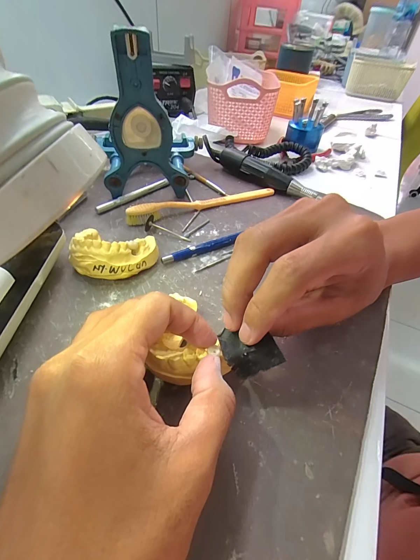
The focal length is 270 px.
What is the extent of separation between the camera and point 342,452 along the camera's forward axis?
0.486 ft

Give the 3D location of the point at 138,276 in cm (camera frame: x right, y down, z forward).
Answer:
(-6.0, -0.3, 22.9)

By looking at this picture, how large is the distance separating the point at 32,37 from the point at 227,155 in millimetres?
687

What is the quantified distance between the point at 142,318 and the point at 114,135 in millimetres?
224

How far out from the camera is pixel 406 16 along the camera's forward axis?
139.5 centimetres

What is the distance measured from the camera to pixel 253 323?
0.439ft

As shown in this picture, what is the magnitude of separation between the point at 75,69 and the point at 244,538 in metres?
0.973

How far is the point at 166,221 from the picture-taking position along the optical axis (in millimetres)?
293

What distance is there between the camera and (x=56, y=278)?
223mm

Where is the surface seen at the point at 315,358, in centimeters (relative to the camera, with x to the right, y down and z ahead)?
(7.3, 5.4, 18.7)

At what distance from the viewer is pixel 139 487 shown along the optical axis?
0.088m

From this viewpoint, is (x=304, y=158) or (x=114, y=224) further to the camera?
(x=304, y=158)

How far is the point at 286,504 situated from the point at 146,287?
0.163 metres

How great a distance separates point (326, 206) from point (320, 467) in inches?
5.44

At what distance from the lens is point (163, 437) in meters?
0.102

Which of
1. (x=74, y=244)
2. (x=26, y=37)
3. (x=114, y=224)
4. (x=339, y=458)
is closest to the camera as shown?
(x=339, y=458)

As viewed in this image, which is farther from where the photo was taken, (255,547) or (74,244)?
(74,244)

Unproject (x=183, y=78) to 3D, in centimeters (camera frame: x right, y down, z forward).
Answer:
(-5.2, -39.5, 53.2)

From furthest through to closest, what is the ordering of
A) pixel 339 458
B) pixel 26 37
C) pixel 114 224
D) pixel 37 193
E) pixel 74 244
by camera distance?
pixel 26 37, pixel 114 224, pixel 74 244, pixel 339 458, pixel 37 193

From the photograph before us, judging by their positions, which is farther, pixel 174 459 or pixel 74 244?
pixel 74 244

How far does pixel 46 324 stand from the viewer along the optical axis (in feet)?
0.630

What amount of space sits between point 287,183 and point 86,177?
299mm

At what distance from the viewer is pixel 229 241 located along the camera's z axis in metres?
0.261
